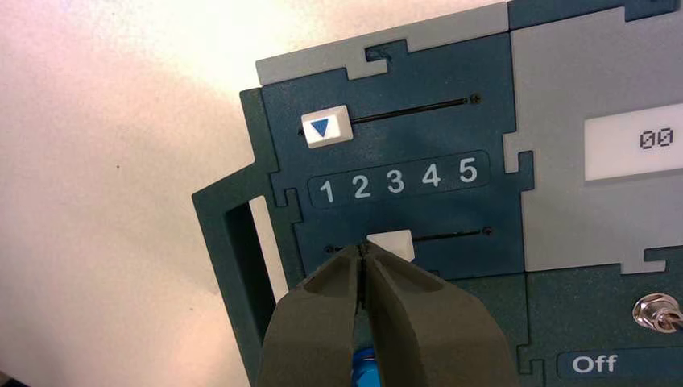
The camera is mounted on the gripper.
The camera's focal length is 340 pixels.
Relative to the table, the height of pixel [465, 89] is 0.086 metres.
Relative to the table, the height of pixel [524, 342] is 0.086 metres.
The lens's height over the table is 0.231 metres.
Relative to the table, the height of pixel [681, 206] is 0.085 metres.
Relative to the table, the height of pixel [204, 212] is 0.086 metres.
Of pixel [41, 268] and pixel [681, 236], pixel [681, 236] is higher.
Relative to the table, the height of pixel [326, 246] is 0.087 metres.
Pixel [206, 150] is 0.000 metres above the table.
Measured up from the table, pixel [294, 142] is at 0.086 metres.
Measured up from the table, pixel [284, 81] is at 0.086 metres.
